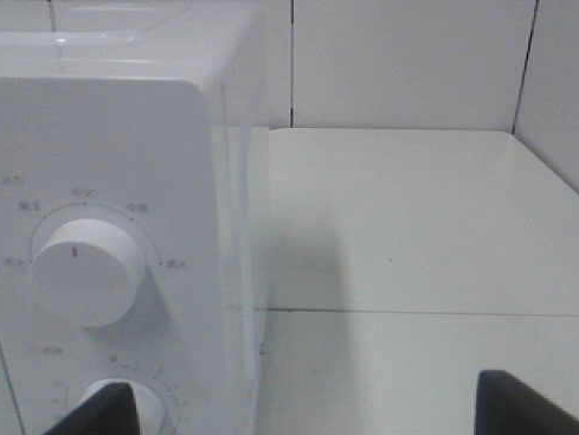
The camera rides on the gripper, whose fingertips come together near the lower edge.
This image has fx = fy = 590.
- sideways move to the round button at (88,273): left by 71 mm
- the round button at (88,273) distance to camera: 207 mm
